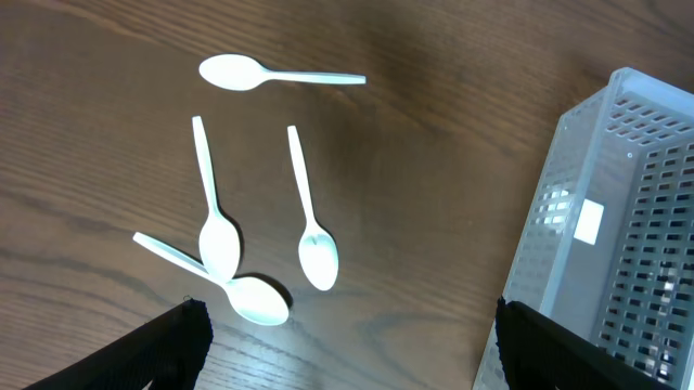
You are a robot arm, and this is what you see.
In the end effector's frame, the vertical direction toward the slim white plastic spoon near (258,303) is down.
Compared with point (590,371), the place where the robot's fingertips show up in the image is higher.
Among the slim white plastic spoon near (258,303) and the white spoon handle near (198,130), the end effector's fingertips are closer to the slim white plastic spoon.
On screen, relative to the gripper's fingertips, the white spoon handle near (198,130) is higher.
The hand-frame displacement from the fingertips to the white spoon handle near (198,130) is 15.5 cm to the left, 2.6 cm down and 27.9 cm forward.
